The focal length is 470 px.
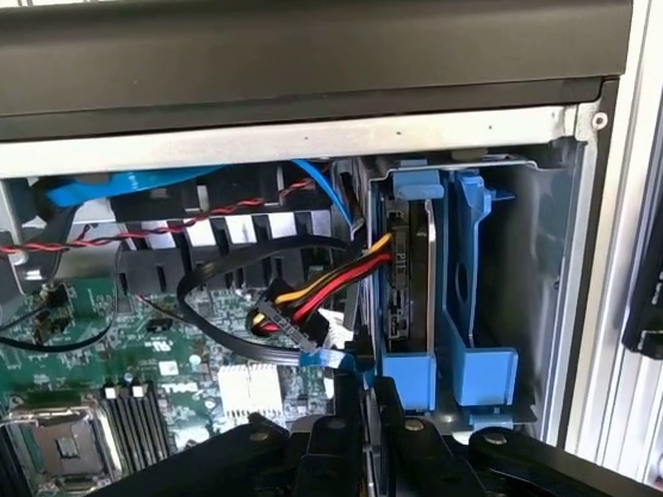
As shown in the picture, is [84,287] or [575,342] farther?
[84,287]

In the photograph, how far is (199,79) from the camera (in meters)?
0.139

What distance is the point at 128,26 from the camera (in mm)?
137

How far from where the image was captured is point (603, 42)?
137 millimetres

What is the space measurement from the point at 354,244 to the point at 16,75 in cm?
13.1

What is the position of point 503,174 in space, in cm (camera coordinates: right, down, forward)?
(7.4, -3.2, 20.1)

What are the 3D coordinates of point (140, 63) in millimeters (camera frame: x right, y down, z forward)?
(-56, -54, 138)

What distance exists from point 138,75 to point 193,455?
0.353 ft

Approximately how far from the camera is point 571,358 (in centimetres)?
17.7

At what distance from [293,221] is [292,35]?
0.343 feet

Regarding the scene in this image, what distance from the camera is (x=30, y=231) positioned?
0.172 m

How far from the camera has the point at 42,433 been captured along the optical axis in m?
0.367

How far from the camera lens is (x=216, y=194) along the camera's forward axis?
21.7 cm

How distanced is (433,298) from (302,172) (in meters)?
0.082

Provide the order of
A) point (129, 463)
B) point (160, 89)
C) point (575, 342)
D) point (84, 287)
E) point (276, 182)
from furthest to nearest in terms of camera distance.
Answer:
1. point (129, 463)
2. point (84, 287)
3. point (276, 182)
4. point (575, 342)
5. point (160, 89)

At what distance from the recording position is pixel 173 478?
85 millimetres

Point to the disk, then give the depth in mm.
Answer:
(408, 266), 179 mm

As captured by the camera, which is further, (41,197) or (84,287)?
(84,287)

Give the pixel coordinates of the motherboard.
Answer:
(173, 361)
